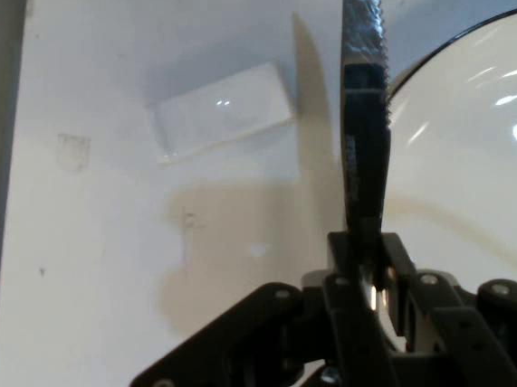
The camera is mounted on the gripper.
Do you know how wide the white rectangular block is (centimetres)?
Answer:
3 centimeters
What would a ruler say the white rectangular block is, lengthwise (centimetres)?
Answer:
7 centimeters
